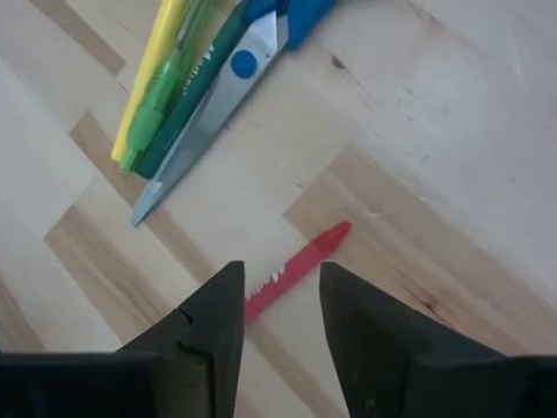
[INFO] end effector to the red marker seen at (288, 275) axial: 26 mm
